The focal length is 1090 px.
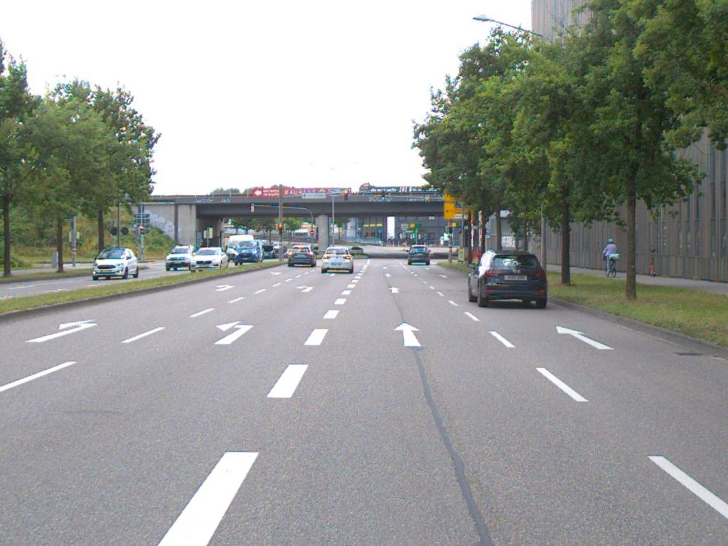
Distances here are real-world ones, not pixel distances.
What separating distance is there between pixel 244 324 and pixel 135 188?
56547mm

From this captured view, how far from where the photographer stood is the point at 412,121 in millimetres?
58891

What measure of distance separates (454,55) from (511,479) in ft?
170

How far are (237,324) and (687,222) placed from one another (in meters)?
30.7

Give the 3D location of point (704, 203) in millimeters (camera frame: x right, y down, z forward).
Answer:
(13869, -2703, 44006)

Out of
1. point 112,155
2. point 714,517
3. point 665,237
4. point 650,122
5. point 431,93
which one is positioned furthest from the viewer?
point 112,155

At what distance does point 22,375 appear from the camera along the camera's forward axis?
1262cm

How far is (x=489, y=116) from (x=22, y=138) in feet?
92.7

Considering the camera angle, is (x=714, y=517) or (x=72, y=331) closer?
(x=714, y=517)

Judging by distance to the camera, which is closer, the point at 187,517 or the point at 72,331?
the point at 187,517

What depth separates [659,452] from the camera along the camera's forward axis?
27.4ft

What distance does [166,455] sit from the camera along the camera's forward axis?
7.95 meters

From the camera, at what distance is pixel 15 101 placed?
4661cm

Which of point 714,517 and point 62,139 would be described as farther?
point 62,139

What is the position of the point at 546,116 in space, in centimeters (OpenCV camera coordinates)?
(494, -405, 2943)

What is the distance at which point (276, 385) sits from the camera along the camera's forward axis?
12.0m

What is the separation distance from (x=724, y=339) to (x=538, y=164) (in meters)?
21.6

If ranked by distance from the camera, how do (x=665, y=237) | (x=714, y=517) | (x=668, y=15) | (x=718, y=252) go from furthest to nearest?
1. (x=665, y=237)
2. (x=718, y=252)
3. (x=668, y=15)
4. (x=714, y=517)

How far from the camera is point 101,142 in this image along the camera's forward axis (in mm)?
67342

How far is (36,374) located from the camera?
41.9 ft

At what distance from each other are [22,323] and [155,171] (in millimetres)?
58666

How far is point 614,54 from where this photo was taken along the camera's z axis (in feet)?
87.8

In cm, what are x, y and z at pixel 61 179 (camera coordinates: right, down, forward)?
(-1708, -508, 6238)
